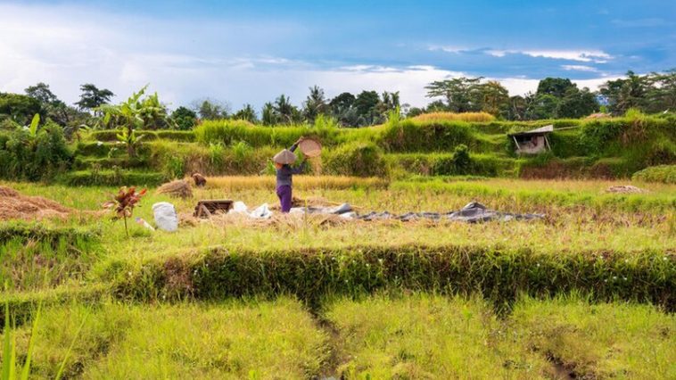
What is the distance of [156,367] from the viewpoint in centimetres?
355

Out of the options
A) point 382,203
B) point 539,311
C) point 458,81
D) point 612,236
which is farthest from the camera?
point 458,81

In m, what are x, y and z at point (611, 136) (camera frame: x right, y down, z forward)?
(8.35, -1.65, 15.86)

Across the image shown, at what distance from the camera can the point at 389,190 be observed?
11617mm

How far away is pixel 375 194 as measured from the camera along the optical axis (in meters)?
10.7

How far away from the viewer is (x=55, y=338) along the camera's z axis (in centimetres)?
402

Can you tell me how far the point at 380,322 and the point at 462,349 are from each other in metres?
0.73

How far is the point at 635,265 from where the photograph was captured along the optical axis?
4973 mm

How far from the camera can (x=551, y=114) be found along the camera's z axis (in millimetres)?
41938

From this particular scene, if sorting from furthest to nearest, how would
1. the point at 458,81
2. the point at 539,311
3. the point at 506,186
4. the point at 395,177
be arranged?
the point at 458,81 → the point at 395,177 → the point at 506,186 → the point at 539,311

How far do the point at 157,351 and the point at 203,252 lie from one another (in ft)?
4.55

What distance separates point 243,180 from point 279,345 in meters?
8.42

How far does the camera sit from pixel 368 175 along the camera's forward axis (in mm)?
13891

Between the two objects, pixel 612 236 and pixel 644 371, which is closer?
pixel 644 371

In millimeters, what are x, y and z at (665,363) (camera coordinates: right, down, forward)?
(2260, 1196, 3582)

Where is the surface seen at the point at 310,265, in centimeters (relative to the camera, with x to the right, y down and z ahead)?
(-27, 74, 512)

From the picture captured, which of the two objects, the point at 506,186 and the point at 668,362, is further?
the point at 506,186

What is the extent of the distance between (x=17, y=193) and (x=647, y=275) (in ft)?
28.5

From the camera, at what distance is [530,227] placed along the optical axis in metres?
6.31

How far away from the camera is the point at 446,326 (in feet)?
13.8

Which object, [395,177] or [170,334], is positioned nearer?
[170,334]

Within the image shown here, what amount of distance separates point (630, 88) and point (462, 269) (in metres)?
39.7

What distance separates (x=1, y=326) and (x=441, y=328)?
3842 millimetres
